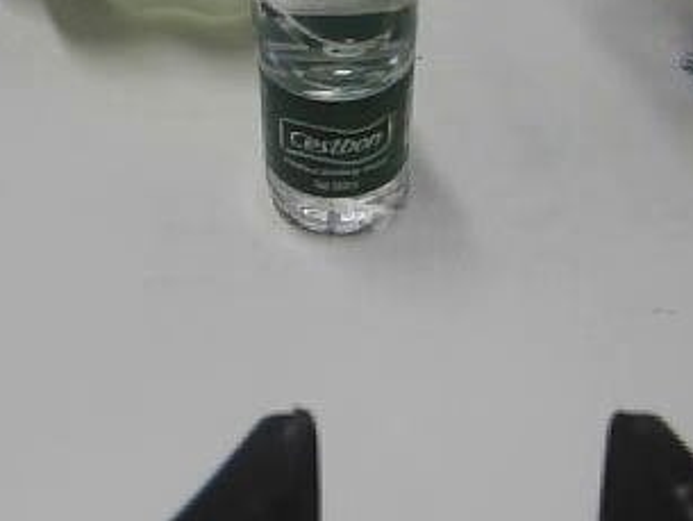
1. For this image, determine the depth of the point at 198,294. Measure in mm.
Somewhere near 436 millimetres.
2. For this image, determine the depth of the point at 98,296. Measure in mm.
Somewhere near 435 millimetres.
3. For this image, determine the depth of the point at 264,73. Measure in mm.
Somewhere near 399 millimetres.
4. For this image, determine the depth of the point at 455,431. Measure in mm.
Somewhere near 398 millimetres.
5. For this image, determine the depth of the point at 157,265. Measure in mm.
Somewhere near 444 millimetres.
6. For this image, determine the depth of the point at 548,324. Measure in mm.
Somewhere near 426 millimetres.
